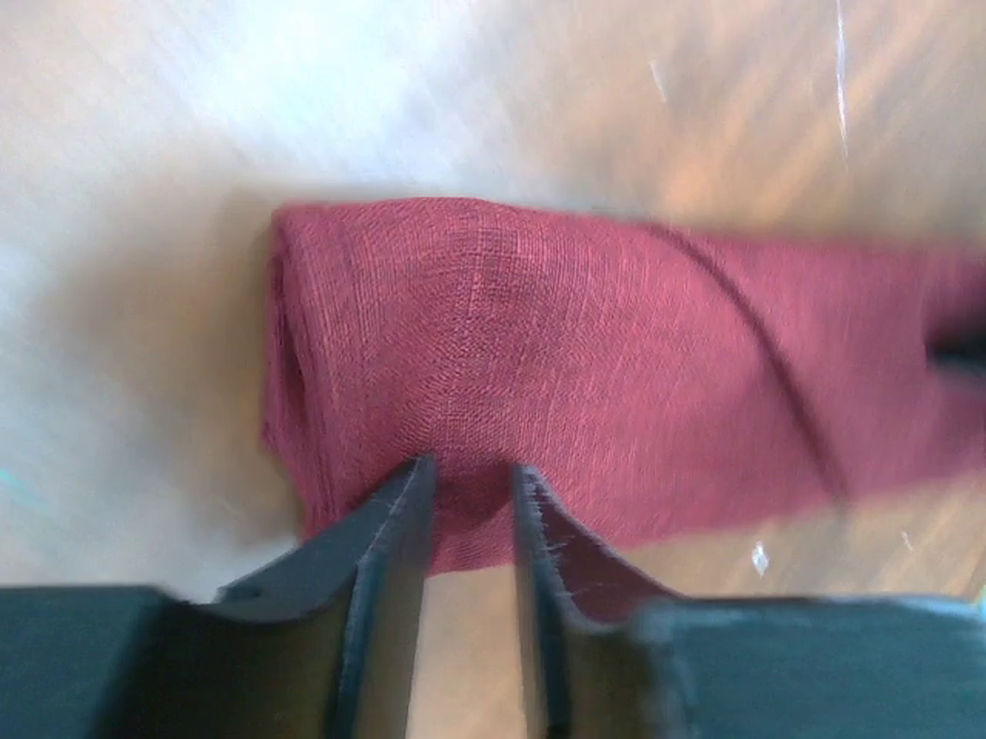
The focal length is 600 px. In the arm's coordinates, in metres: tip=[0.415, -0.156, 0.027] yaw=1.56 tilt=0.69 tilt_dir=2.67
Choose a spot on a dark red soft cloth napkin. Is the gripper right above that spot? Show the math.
Dark red soft cloth napkin: pixel (694, 381)
Where the gripper would land: (468, 472)
Offset right in the image ≈ 0.067 m
Offset up in the image ≈ 0.018 m
Image right, in the arm's axes = (cos(yaw), sin(yaw)) = (cos(1.56), sin(1.56)) = (0.011, 1.000)
Image up, in the arm's axes = (-sin(yaw), cos(yaw)) = (-1.000, 0.011)
Move = offset right × image right + offset up × image up = 0.067 × (0.011, 1.000) + 0.018 × (-1.000, 0.011) = (-0.017, 0.067) m
Target = tip + move = (0.415, -0.156) + (-0.017, 0.067) = (0.398, -0.089) m
Length of the move = √((-0.017)² + 0.067²) = 0.069 m
Lined up (within 0.02 m)? 0.069 ≥ 0.02, so no
